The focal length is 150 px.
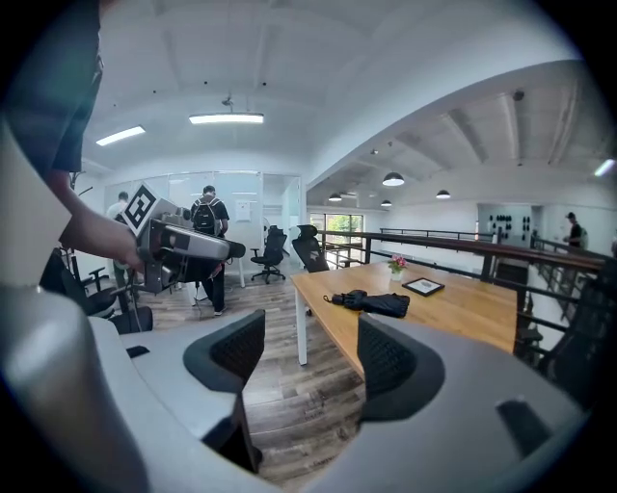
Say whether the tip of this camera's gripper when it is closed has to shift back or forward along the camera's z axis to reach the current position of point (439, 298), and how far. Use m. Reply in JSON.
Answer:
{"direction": "forward", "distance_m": 0.410}

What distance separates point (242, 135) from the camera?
8.837 ft

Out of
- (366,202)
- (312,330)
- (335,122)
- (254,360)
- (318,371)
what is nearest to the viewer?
(254,360)

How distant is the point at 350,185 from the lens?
5862 mm

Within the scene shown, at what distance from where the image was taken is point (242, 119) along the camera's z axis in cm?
176.5

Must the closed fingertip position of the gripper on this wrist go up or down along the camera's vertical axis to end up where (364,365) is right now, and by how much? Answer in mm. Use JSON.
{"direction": "down", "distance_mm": 24}

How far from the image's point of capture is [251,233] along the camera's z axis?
3.129m

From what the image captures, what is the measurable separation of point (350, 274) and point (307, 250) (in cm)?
83.4

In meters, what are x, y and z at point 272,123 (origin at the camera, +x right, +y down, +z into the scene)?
(-0.892, -2.736, 2.735)

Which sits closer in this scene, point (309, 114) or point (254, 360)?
point (254, 360)

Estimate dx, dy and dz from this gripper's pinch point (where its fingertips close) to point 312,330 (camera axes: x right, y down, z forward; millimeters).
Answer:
(22, 876, 1304)

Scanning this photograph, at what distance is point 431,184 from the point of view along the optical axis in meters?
4.370

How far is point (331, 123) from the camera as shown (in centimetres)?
224.1

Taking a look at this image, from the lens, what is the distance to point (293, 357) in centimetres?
104.3

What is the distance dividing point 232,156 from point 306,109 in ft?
6.090

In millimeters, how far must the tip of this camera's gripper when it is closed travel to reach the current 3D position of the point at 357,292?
491

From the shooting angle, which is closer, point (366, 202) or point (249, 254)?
point (249, 254)

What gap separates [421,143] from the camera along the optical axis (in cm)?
297.6

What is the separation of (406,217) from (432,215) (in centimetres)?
116.4

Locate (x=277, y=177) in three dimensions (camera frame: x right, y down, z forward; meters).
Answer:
(-0.813, -1.559, 3.255)

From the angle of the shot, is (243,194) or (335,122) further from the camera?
(243,194)

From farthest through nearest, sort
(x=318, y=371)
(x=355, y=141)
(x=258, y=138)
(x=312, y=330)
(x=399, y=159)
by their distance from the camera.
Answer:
(x=399, y=159) > (x=258, y=138) > (x=355, y=141) > (x=312, y=330) > (x=318, y=371)

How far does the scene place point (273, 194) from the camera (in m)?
3.576

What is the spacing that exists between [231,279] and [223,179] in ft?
7.153

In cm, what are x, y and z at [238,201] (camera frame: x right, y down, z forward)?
(-160.1, -91.4, 296.1)

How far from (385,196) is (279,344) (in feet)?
22.543

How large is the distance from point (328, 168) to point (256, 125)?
201.3 cm
